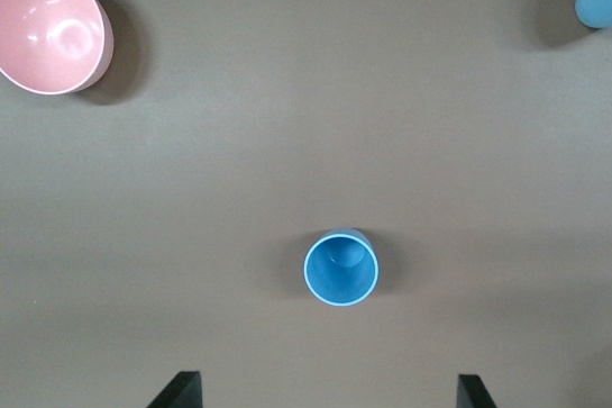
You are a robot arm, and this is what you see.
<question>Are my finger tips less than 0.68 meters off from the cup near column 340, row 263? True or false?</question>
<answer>true</answer>
